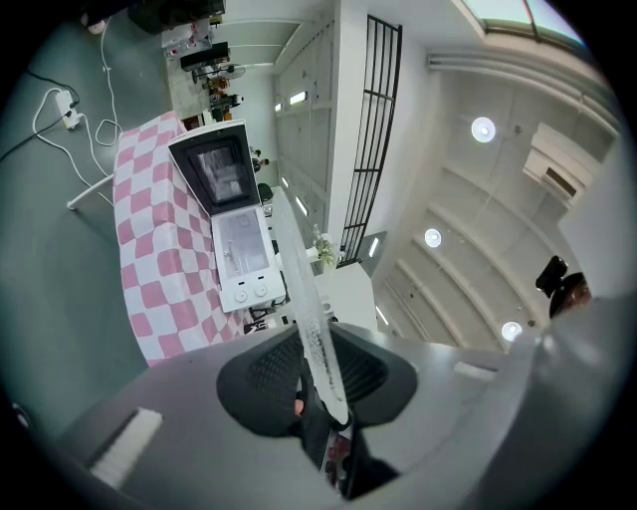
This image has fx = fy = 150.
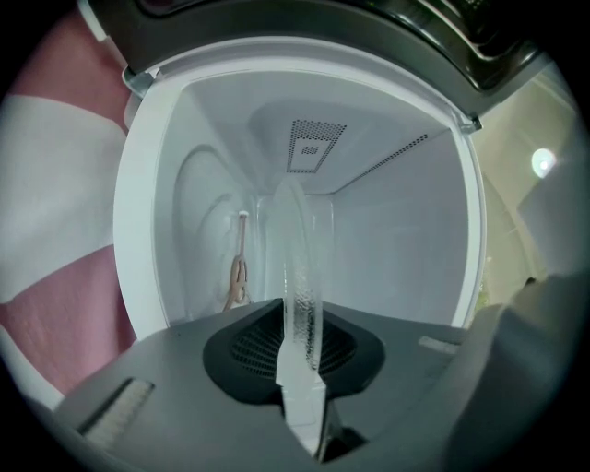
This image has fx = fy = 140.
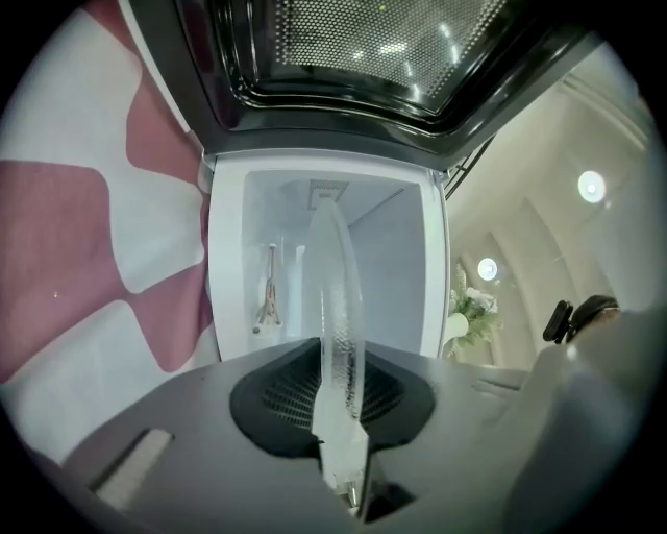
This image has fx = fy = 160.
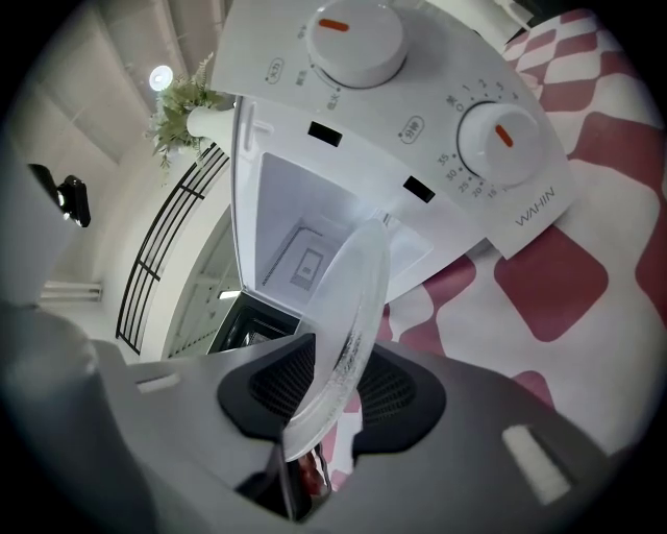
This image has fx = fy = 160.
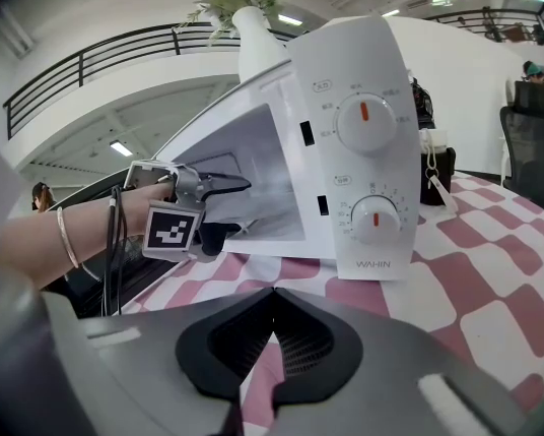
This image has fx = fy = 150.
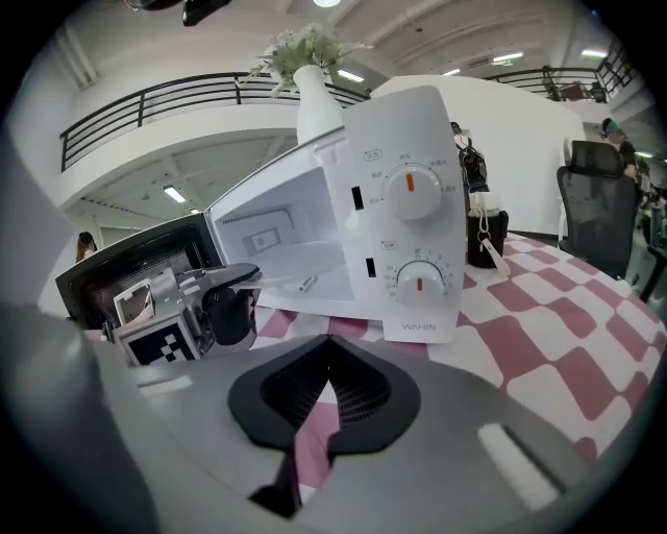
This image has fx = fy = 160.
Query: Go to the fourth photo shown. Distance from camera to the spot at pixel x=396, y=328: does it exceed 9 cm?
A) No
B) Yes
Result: B
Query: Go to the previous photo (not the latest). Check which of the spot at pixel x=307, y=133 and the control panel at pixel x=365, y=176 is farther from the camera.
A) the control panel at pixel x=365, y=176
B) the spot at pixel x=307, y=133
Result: B
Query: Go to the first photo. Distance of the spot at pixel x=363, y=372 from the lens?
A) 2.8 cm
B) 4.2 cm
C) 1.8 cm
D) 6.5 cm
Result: D
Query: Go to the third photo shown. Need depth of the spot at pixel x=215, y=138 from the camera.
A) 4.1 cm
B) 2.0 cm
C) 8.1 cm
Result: C
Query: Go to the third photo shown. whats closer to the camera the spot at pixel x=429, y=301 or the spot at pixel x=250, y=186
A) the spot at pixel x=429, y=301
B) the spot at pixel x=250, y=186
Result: B
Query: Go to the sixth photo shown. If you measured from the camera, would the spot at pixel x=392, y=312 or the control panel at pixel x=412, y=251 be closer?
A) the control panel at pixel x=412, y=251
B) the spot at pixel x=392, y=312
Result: A
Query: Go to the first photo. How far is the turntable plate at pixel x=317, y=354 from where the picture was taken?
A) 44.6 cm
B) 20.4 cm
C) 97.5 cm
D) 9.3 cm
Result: D
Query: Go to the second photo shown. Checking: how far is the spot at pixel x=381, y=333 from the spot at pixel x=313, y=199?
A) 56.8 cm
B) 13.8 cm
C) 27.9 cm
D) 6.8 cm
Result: C
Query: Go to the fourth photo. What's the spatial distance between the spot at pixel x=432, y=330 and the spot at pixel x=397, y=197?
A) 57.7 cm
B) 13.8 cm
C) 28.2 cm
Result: B
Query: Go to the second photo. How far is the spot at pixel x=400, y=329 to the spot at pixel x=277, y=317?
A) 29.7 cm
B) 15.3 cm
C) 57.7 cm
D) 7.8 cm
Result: D
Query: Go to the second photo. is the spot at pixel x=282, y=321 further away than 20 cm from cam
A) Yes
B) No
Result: B
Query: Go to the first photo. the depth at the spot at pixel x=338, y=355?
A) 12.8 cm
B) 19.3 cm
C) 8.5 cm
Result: C
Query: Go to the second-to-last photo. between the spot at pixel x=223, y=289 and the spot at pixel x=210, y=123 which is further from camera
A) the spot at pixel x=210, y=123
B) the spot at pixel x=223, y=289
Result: B
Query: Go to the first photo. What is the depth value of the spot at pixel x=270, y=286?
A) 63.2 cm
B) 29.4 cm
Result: A
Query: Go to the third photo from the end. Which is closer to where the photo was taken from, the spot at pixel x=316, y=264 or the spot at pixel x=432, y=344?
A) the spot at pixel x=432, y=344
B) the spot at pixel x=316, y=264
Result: A
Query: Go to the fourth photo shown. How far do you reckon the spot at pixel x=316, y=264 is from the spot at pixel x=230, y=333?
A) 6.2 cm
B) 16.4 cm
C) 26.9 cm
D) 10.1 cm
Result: C
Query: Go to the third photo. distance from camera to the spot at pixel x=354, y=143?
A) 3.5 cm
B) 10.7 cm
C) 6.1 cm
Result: B
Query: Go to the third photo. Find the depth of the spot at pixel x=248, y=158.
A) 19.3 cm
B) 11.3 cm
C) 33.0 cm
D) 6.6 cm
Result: B
